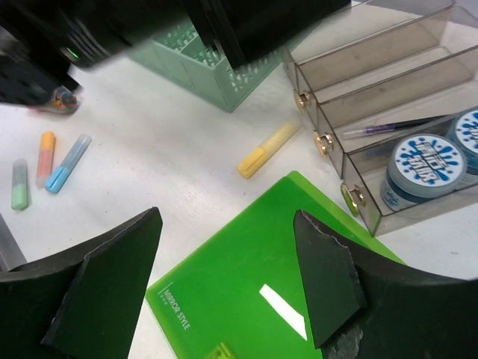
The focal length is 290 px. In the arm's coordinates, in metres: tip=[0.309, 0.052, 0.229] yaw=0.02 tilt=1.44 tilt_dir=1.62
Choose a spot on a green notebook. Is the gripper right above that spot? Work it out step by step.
Green notebook: at (231, 302)
Spot straight below the gripper: (278, 295)
Gap right in the picture ~ -0.052 m
Gap up in the picture ~ -0.006 m
Picture right, in the arm's axes = (cos(yaw), sin(yaw)) = (cos(0.02), sin(0.02)) = (1.000, 0.020)
Picture up, in the arm's axes = (-sin(yaw), cos(yaw)) = (-0.020, 1.000)
Move = gap right * picture right + gap up * picture up = -0.052 * (1.000, 0.020) + (-0.006) * (-0.020, 1.000) = (-0.052, -0.007) m
Goal = tip + move = (0.309, 0.052) + (-0.052, -0.007) = (0.257, 0.045) m
Distance to move = sqrt((-0.052)**2 + (-0.007)**2) = 0.052 m
Lined up (within 0.02 m)? 0.052 >= 0.02, so no
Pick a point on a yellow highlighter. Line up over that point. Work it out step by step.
Yellow highlighter: at (259, 156)
Spot straight below the gripper: (278, 295)
Gap right in the picture ~ -0.011 m
Gap up in the picture ~ 0.178 m
Picture right, in the arm's axes = (cos(yaw), sin(yaw)) = (cos(0.02), sin(0.02)) = (1.000, 0.020)
Picture up, in the arm's axes = (-sin(yaw), cos(yaw)) = (-0.020, 1.000)
Move = gap right * picture right + gap up * picture up = -0.011 * (1.000, 0.020) + 0.178 * (-0.020, 1.000) = (-0.015, 0.178) m
Goal = tip + move = (0.309, 0.052) + (-0.015, 0.178) = (0.294, 0.230) m
Distance to move = sqrt((-0.015)**2 + 0.178**2) = 0.179 m
Lined up before moving (within 0.02 m)? 0.179 >= 0.02, so no
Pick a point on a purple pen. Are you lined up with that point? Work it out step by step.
Purple pen: at (370, 130)
Spot straight below the gripper: (278, 295)
Gap right in the picture ~ 0.138 m
Gap up in the picture ~ 0.198 m
Picture right, in the arm's axes = (cos(yaw), sin(yaw)) = (cos(0.02), sin(0.02)) = (1.000, 0.020)
Picture up, in the arm's axes = (-sin(yaw), cos(yaw)) = (-0.020, 1.000)
Move = gap right * picture right + gap up * picture up = 0.138 * (1.000, 0.020) + 0.198 * (-0.020, 1.000) = (0.134, 0.201) m
Goal = tip + move = (0.309, 0.052) + (0.134, 0.201) = (0.443, 0.253) m
Distance to move = sqrt(0.134**2 + 0.201**2) = 0.242 m
Lined up (within 0.02 m)? 0.242 >= 0.02, so no
